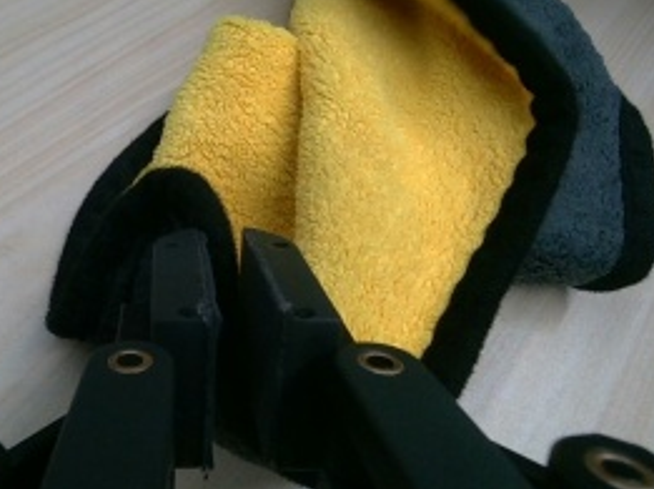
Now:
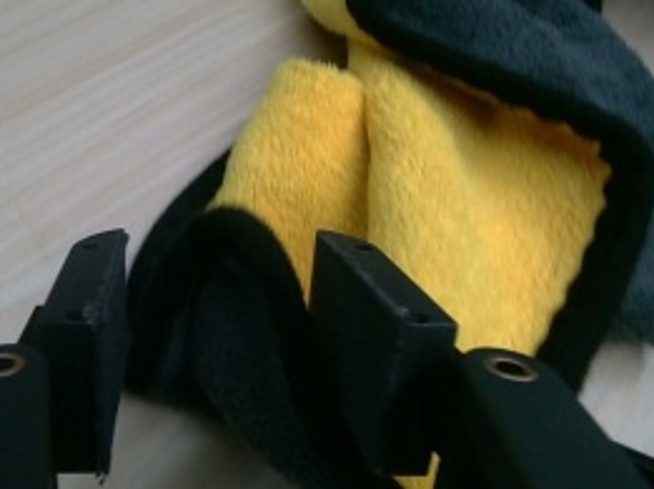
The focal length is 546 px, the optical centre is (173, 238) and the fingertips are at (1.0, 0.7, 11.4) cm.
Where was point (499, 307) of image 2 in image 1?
[421, 250]
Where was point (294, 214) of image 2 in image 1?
[229, 168]
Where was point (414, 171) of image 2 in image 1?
[339, 124]
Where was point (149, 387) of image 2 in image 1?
[87, 335]
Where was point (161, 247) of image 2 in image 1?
[102, 204]
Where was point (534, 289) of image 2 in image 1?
[456, 232]
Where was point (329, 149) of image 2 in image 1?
[262, 104]
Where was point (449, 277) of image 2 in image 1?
[369, 224]
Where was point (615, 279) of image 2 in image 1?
[527, 222]
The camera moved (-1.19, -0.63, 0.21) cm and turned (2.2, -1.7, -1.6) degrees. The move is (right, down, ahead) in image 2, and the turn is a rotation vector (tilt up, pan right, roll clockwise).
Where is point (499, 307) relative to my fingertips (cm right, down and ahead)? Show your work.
In image 1: (421, 250)
Lens distortion: small
Without the rotation = (421, 250) rotated by (-2.2, 1.7, 1.6) degrees = (441, 279)
Shift in x = 441 - 499 = -58 px
Pixels from centre = 441 - 173 = 268 px
Depth = (focal length * move right - pixels from centre * move ahead) / shift = (546 * (-1.19) - 268 * 0.21) / (-58) = (-649.74 - 56.28) / (-58) = -706.02 / (-58) = 12.2 cm
Right of the camera = (x - centre x) * depth / focal length = (499 - 173) * 12.2 / 546 = 7.3 cm
Down from the camera = (y - centre y) * depth / focal length = (307 - 238) * 12.2 / 546 = 1.5 cm
From the fingertips = (right, down, depth) - fingertips = (7.3, 1.5, 12.2) - (1.0, 0.7, 11.4) = (6.3, 0.8, 0.8) cm
Between the fingers? no
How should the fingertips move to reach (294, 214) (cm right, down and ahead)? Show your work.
In image 1: (229, 168)
Lens distortion: small
Without the rotation = (229, 168) rotated by (-2.2, 1.7, 1.6) degrees = (247, 191)
Shift in x = 247 - 294 = -47 px
Pixels from centre = 247 - 173 = 74 px
Depth = (focal length * move right - pixels from centre * move ahead) / shift = (546 * (-1.19) - 74 * 0.21) / (-47) = (-649.74 - 15.54) / (-47) = -665.28 / (-47) = 14.2 cm
Right of the camera = (x - centre x) * depth / focal length = (294 - 173) * 14.2 / 546 = 3.1 cm
Down from the camera = (y - centre y) * depth / focal length = (214 - 238) * 14.2 / 546 = -0.6 cm
From the fingertips = (right, down, depth) - fingertips = (3.1, -0.6, 14.2) - (1.0, 0.7, 11.4) = (2.1, -1.3, 2.8) cm
Between the fingers? no
